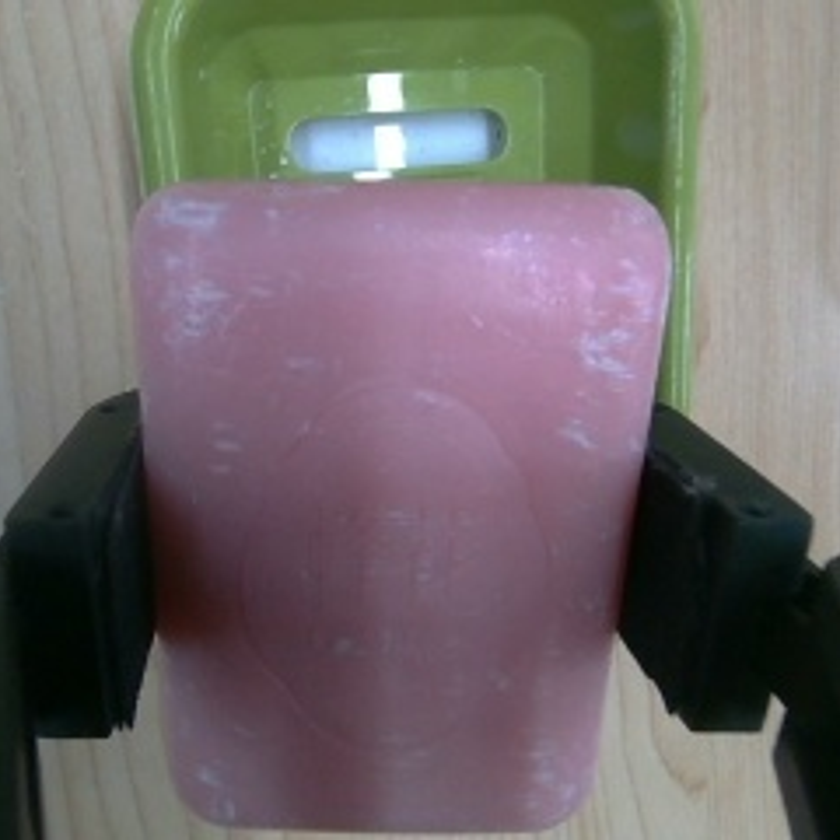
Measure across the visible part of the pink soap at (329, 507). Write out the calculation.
Actual span ≈ 4.4 cm
Edge pixels: (152, 507), (631, 507)
Apparent span = 631 − 152 = 479 px
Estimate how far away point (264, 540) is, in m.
0.068
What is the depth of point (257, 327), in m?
0.063
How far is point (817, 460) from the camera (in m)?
0.181
